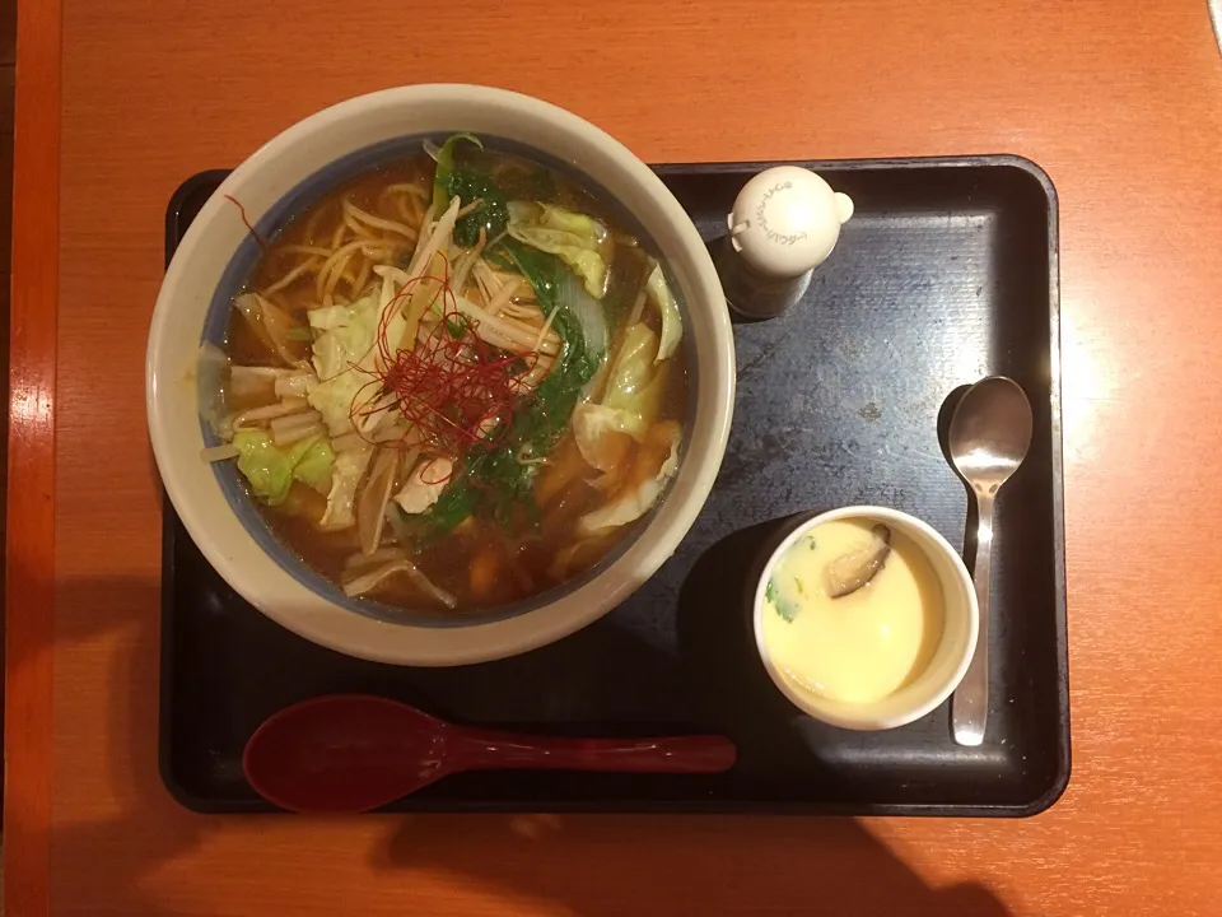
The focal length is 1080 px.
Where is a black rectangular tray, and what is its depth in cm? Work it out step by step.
Location: (784, 456)
Endpoints: (192, 806), (1058, 373)
Size in the image = √((1058 − 192)² + (806 − 373)²) = 968 px
Actual size ≈ 38.8 cm
Depth = focal length × actual size / size in the image = 1080 × 38.8 / 968 = 43.3 cm
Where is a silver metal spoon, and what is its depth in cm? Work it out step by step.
Location: (985, 473)
Endpoints: (970, 743), (993, 376)
Size in the image = √((993 − 970)² + (743 − 376)²) = 368 px
Actual size ≈ 14.4 cm
Depth = focal length × actual size / size in the image = 1080 × 14.4 / 368 = 42.3 cm
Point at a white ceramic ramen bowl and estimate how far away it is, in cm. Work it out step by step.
Location: (232, 264)
Endpoints: (267, 615), (573, 116)
Size in the image = √((573 − 267)² + (615 − 116)²) = 585 px
Actual size ≈ 20.6 cm
Depth = focal length × actual size / size in the image = 1080 × 20.6 / 585 = 38.0 cm
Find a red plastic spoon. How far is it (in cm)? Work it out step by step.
Location: (429, 752)
Endpoints: (242, 755), (735, 752)
Size in the image = √((735 − 242)² + (755 − 752)²) = 493 px
Actual size ≈ 19.1 cm
Depth = focal length × actual size / size in the image = 1080 × 19.1 / 493 = 41.8 cm
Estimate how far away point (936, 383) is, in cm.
43.8
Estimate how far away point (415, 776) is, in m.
0.420
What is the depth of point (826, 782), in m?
0.427
